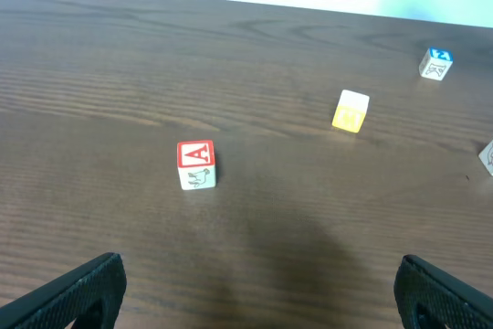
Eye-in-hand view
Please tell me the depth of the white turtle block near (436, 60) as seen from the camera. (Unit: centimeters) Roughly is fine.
Its depth is about 40 cm.
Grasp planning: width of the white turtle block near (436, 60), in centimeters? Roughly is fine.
Looks like 4 cm.
